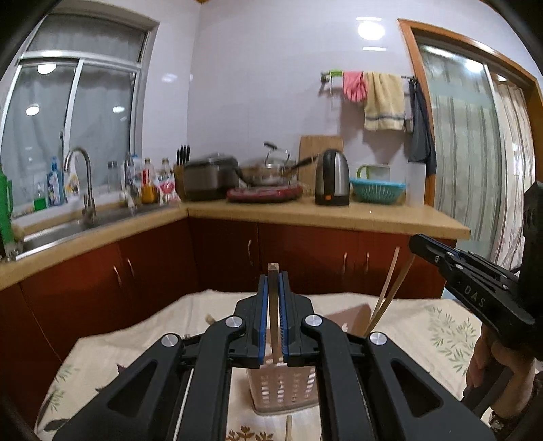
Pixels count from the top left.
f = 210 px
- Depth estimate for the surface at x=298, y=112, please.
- I'd estimate 112.0 centimetres.
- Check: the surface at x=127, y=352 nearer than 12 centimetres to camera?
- Nope.
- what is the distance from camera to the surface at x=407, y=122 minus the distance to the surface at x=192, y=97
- About -53.9 centimetres.
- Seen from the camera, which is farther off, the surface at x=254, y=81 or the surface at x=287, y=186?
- I'd go with the surface at x=254, y=81.
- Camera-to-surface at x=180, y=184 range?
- The surface at x=180, y=184 sits about 108.5 centimetres away.
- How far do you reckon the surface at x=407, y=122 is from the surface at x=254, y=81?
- About 100.9 centimetres apart.
